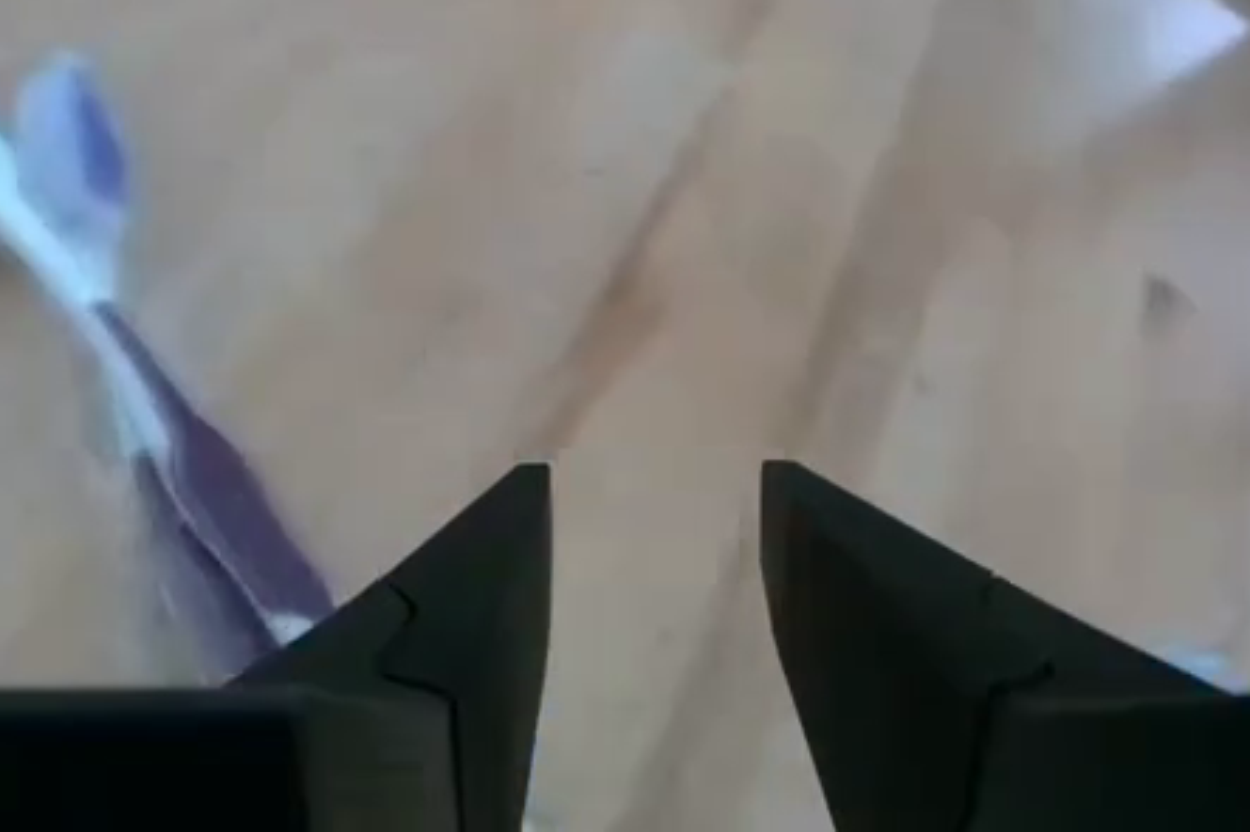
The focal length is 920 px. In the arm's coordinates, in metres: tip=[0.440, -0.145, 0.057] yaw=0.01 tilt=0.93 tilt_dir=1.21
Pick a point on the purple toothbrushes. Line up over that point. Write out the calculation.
Purple toothbrushes: at (119, 353)
Going straight down, the gripper lands at: (475, 590)
Offset right in the picture ≈ -0.063 m
Offset up in the picture ≈ 0.032 m
Picture right, in the arm's axes = (cos(yaw), sin(yaw)) = (cos(0.01), sin(0.01)) = (1.000, 0.010)
Picture up, in the arm's axes = (-sin(yaw), cos(yaw)) = (-0.010, 1.000)
Move = offset right × picture right + offset up × picture up = -0.063 × (1.000, 0.010) + 0.032 × (-0.010, 1.000) = (-0.063, 0.031) m
Target = tip + move = (0.440, -0.145) + (-0.063, 0.031) = (0.377, -0.114) m
Distance to move = √((-0.063)² + 0.031²) = 0.070 m
Lined up before the move (within 0.02 m)? 0.070 ≥ 0.02, so no
